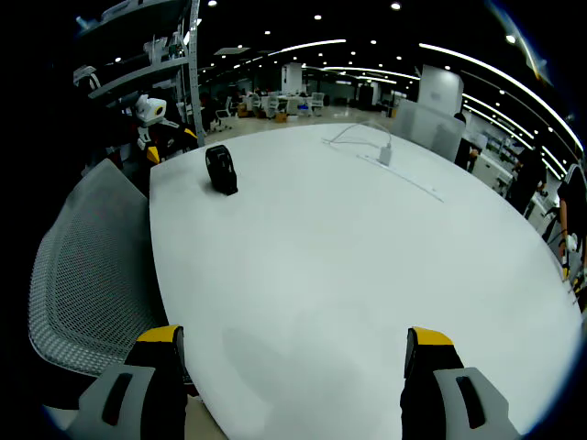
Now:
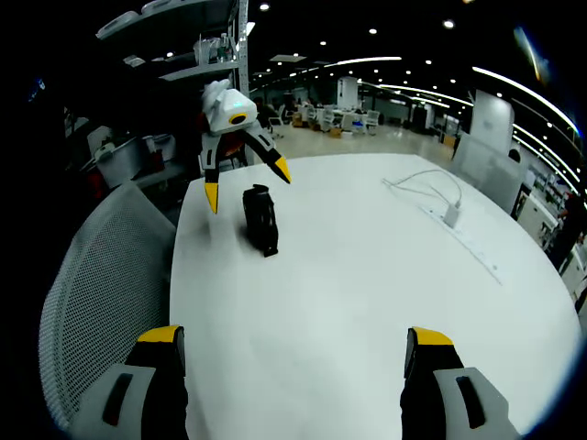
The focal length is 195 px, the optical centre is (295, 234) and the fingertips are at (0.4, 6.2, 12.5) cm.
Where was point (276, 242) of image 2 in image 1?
[236, 183]
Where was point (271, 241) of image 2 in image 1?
[232, 183]
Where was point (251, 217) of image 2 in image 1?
[214, 168]
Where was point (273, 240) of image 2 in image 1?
[233, 182]
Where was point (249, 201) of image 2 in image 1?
[211, 156]
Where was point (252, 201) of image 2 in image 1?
[214, 154]
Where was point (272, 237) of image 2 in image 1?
[232, 180]
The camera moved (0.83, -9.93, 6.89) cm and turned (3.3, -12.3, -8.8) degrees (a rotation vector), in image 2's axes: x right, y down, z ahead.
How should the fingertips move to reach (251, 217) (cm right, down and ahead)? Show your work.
Same point in image 1: (214, 168)
Lens distortion: too large to triangulate
Depth ≈ 30.9 cm
Right of the camera = (x - centre x) * depth / focal length = (251 - 295) * 30.9 / 195 = -7.0 cm
Down from the camera = (y - centre y) * depth / focal length = (217 - 234) * 30.9 / 195 = -2.7 cm
Offset = (right, down, depth) - fingertips = (-7.0, -2.7, 30.9) - (0.4, 6.2, 12.5) = (-7.4, -8.9, 18.4) cm
Would closing now pinch that exact spot? no
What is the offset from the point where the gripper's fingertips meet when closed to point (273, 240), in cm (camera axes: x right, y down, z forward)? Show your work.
Same point in image 1: (233, 182)
Lens distortion: too large to triangulate
Depth ≈ 30.8 cm
Right of the camera = (x - centre x) * depth / focal length = (273 - 295) * 30.8 / 195 = -3.5 cm
Down from the camera = (y - centre y) * depth / focal length = (240 - 234) * 30.8 / 195 = 0.9 cm
Offset = (right, down, depth) - fingertips = (-3.5, 0.9, 30.8) - (0.4, 6.2, 12.5) = (-3.9, -5.3, 18.3) cm
Would closing now pinch that exact spot? no
